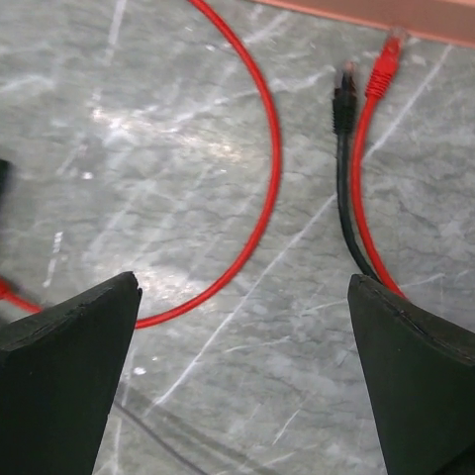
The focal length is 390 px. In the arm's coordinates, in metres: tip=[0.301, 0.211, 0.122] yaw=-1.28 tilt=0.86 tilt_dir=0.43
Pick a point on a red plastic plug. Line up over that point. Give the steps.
Red plastic plug: pixel (385, 66)
Where the gripper would land: (276, 258)
Error right in the image: about 0.066 m
Error up in the image: about 0.117 m
Image right, in the arm's axes = (cos(yaw), sin(yaw)) = (cos(-1.28), sin(-1.28)) = (0.287, -0.958)
Image up, in the arm's axes = (-sin(yaw), cos(yaw)) = (0.958, 0.287)
Move = error right * image right + error up * image up = 0.066 * (0.287, -0.958) + 0.117 * (0.958, 0.287) = (0.131, -0.030) m
Target = tip + move = (0.301, 0.211) + (0.131, -0.030) = (0.432, 0.181) m
Length of the move = sqrt(0.131^2 + (-0.030)^2) = 0.134 m
Lined up before the move (within 0.02 m)? 0.134 >= 0.02, so no
